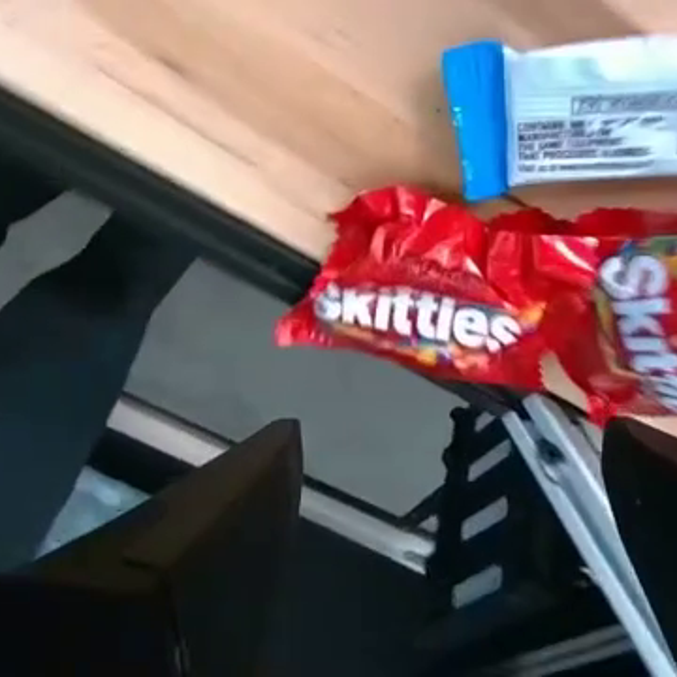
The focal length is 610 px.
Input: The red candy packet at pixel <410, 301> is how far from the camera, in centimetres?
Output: Close to 15.6 cm.
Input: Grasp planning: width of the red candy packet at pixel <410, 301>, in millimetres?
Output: 58 mm
